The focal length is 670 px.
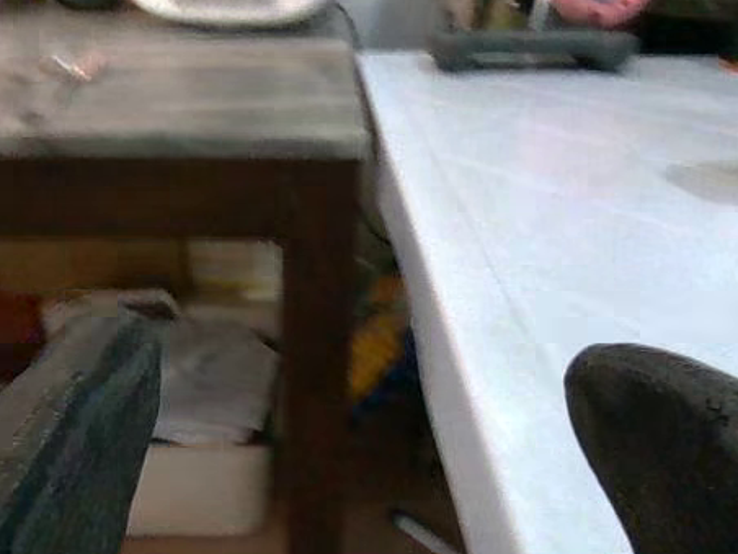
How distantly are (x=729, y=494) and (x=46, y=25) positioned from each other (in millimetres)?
978

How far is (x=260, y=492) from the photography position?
988mm

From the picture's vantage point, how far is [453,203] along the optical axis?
37.5 centimetres

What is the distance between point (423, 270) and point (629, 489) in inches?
8.56

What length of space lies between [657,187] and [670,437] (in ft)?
1.20

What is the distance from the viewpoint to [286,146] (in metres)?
0.47

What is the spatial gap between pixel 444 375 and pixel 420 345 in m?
0.04

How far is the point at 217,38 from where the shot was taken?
805mm

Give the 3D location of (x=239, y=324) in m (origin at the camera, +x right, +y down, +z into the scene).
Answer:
(-0.208, 0.077, 1.055)

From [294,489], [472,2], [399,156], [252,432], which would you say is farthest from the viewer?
[472,2]

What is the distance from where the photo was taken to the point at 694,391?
8.1cm

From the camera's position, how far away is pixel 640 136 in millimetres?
509

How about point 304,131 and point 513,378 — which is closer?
point 513,378

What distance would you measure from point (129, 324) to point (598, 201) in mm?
342

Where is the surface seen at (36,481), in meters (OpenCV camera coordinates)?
(-0.031, 0.019, 0.060)

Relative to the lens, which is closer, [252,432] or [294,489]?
[294,489]

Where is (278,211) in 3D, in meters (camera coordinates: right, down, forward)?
(-0.070, -0.050, 0.516)

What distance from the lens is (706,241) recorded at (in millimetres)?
347

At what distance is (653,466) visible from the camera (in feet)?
0.28

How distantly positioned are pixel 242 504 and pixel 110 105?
676 millimetres

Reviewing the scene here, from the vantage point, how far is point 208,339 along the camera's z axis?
1.01 m

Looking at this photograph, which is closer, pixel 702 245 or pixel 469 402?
pixel 469 402

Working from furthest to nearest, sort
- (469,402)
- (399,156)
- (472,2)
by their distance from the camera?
(472,2) > (399,156) > (469,402)
